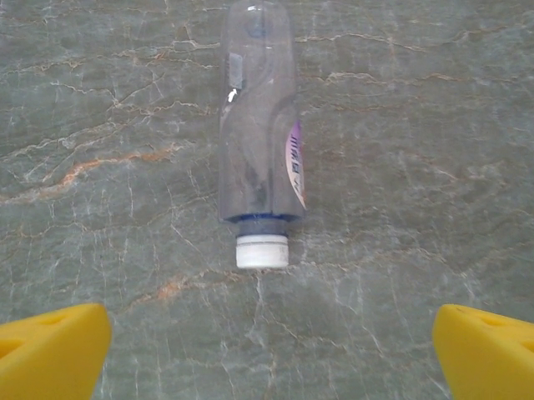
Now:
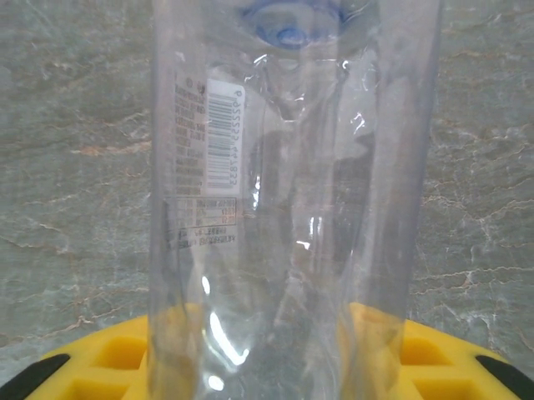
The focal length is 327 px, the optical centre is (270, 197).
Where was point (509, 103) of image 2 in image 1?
[483, 136]
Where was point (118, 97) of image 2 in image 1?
[1, 121]
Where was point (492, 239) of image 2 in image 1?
[475, 296]
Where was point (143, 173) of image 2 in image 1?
[47, 232]
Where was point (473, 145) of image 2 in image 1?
[450, 186]
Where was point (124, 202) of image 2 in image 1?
[21, 276]
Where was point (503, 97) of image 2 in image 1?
[477, 129]
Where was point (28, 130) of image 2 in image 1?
out of view
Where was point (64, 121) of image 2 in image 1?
out of view
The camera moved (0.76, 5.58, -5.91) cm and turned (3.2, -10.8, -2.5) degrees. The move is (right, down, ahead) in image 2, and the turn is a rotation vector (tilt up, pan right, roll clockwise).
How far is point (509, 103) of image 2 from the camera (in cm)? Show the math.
Match in image 1: (483, 136)
Lens distortion: small
Corrected for the turn = (483, 136) rotated by (-3.2, 10.8, 2.5) degrees = (584, 159)
Parallax in x = 584 - 509 = 75 px
Pixels from centre = 584 - 270 = 314 px
Depth = (focal length * move right - pixels from centre * move ahead) / parallax = (327 * 0.76 - 314 * (-5.91)) / 75 = (248.52 - (-1855.74)) / 75 = 2104.26 / 75 = 28.1 cm
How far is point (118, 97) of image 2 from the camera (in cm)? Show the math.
Match in image 1: (1, 121)
Lens distortion: small
Corrected for the turn = (1, 121) rotated by (-3.2, 10.8, 2.5) degrees = (96, 139)
Parallax in y = 139 - 97 = 42 px
Pixels from centre = 139 - 197 = -58 px
Depth = (focal length * move down - pixels from centre * move ahead) / parallax = (327 * 5.58 - (-58) * (-5.91)) / 42 = (1824.66 - 342.78) / 42 = 1481.88 / 42 = 35.3 cm
